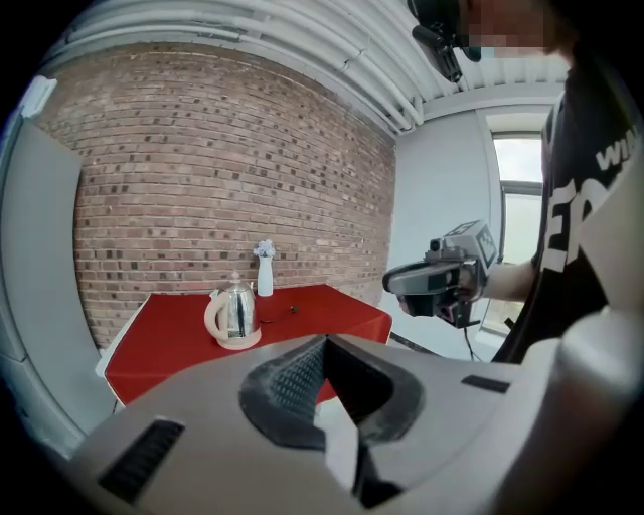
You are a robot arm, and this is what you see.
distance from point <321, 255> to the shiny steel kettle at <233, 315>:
872 millimetres
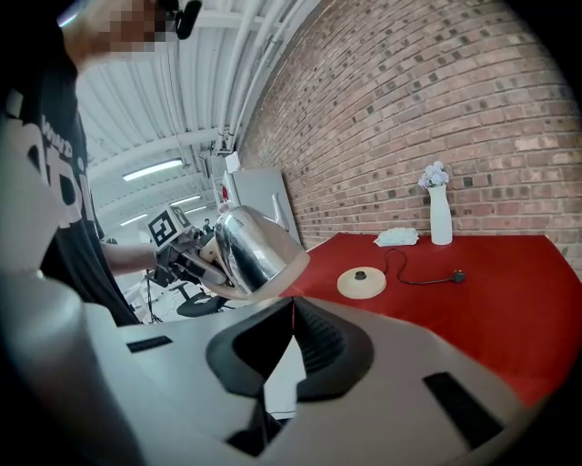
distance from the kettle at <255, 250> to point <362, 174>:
805 millimetres
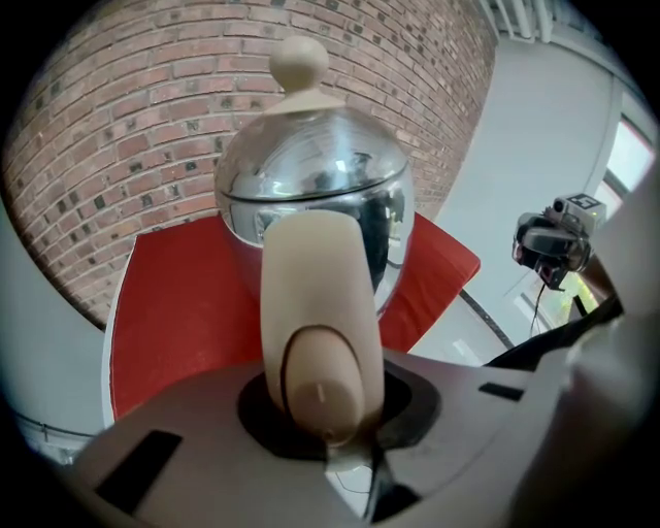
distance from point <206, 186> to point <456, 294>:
820 millimetres
